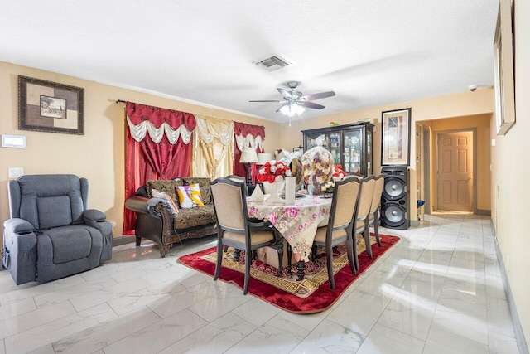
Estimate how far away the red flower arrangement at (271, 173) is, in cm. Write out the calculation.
Edge pixels: (257, 171), (289, 171)
True size ≈ 33.4 cm
Apparent size = 289 - 257 = 32 px
Focal length ≈ 260 px
Distance = focal length * true size / apparent size = 260 * 33.4 / 32 = 271.4 cm
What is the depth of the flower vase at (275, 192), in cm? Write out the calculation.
Edge pixels: (274, 182), (274, 202)
True size ≈ 21.9 cm
Apparent size = 202 - 182 = 20 px
Distance = focal length * true size / apparent size = 260 * 21.9 / 20 = 284.7 cm
